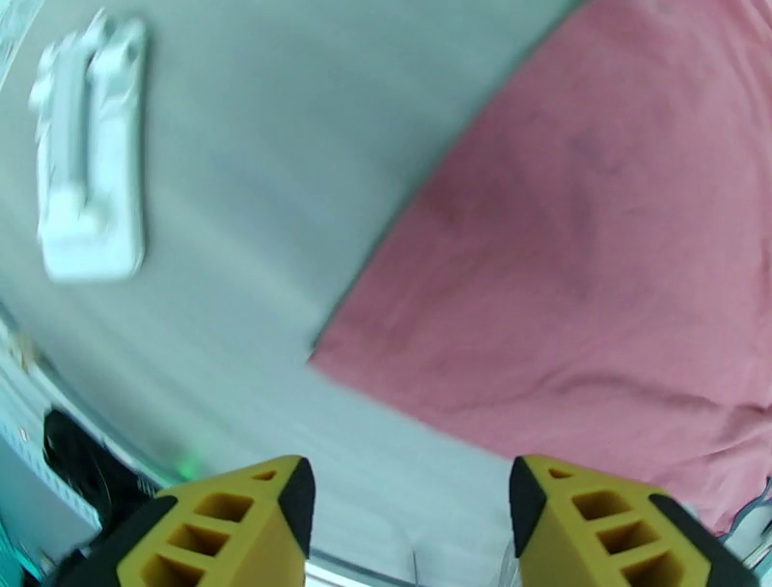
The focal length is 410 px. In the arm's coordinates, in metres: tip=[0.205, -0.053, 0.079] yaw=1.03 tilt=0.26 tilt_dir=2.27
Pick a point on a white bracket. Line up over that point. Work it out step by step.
White bracket: at (87, 90)
Where the gripper would land: (387, 363)
Offset right in the image ≈ -0.127 m
Offset up in the image ≈ 0.121 m
Image right, in the arm's axes = (cos(yaw), sin(yaw)) = (cos(1.03), sin(1.03)) = (0.515, 0.857)
Image up, in the arm's axes = (-sin(yaw), cos(yaw)) = (-0.857, 0.515)
Move = offset right × image right + offset up × image up = -0.127 × (0.515, 0.857) + 0.121 × (-0.857, 0.515) = (-0.169, -0.047) m
New position = tip + move = (0.205, -0.053) + (-0.169, -0.047) = (0.036, -0.100) m
Length of the move = √((-0.169)² + (-0.047)²) = 0.175 m
Already lined up (within 0.02 m)? 0.175 ≥ 0.02, so no
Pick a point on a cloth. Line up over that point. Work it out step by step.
Cloth: at (566, 298)
Where the gripper would land: (387, 363)
Offset right in the image ≈ 0.076 m
Offset up in the image ≈ 0.026 m
Image right, in the arm's axes = (cos(yaw), sin(yaw)) = (cos(1.03), sin(1.03)) = (0.515, 0.857)
Image up, in the arm's axes = (-sin(yaw), cos(yaw)) = (-0.857, 0.515)
Move = offset right × image right + offset up × image up = 0.076 × (0.515, 0.857) + 0.026 × (-0.857, 0.515) = (0.017, 0.079) m
New position = tip + move = (0.205, -0.053) + (0.017, 0.079) = (0.222, 0.026) m
Length of the move = √(0.017² + 0.079²) = 0.081 m
Already lined up (within 0.02 m)? 0.081 ≥ 0.02, so no
